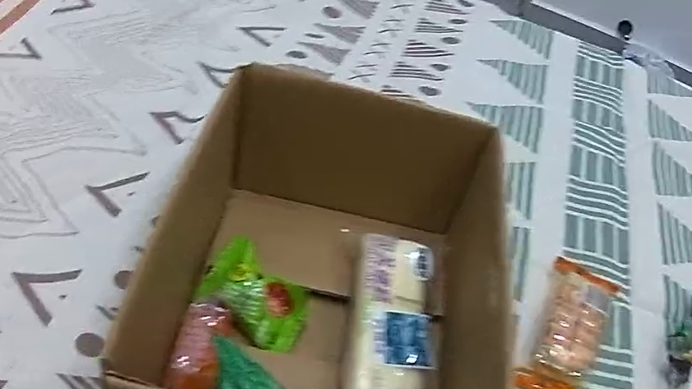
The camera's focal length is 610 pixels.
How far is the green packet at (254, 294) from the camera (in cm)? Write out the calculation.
Physical size ≈ 5.9 cm
Edges: (213, 263), (301, 329)
Size in the image = sqrt((301 - 213)^2 + (329 - 263)^2) = 110 px
Distance from the camera = focal length * physical size / size in the image = 610 * 5.9 / 110 = 32.7 cm
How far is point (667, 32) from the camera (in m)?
1.47
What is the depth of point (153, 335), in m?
0.25
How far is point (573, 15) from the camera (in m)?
1.52
